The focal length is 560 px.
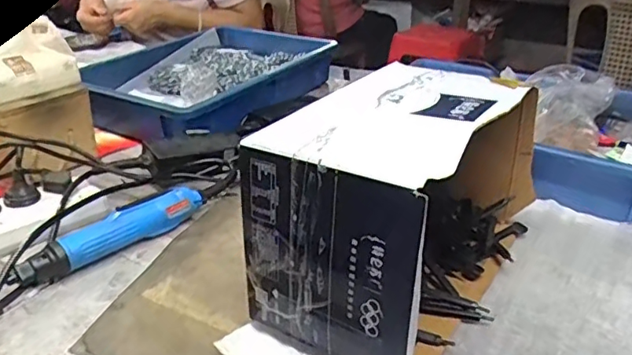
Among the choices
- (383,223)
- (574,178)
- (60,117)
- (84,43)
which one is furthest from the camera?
(84,43)

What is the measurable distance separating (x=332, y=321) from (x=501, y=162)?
26.1 centimetres

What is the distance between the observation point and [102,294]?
528mm

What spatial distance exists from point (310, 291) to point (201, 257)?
191 millimetres

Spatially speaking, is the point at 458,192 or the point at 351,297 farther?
the point at 458,192

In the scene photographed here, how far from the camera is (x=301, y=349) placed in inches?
17.96

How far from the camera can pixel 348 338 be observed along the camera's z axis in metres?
0.420

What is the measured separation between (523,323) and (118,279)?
0.379 metres

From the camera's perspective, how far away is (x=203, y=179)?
69.7 cm

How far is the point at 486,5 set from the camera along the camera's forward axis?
2552 mm

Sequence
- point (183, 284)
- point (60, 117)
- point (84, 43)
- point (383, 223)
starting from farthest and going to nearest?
point (84, 43) > point (60, 117) > point (183, 284) > point (383, 223)

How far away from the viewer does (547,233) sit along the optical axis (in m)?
0.605

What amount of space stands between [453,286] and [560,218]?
18.9 centimetres

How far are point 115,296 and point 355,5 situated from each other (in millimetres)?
2120

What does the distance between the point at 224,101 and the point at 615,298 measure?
21.91 inches

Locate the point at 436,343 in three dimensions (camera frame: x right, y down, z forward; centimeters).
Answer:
(9.9, 13.6, 45.9)

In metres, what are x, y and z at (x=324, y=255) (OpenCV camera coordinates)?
(0.006, 0.056, 0.406)

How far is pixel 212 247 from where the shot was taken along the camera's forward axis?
592mm

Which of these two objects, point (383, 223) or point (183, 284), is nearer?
point (383, 223)

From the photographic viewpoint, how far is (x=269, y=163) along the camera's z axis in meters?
0.408

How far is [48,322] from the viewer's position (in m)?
0.489

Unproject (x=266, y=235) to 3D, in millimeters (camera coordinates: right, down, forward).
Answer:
(-38, 44, 432)

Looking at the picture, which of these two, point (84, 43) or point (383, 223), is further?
point (84, 43)
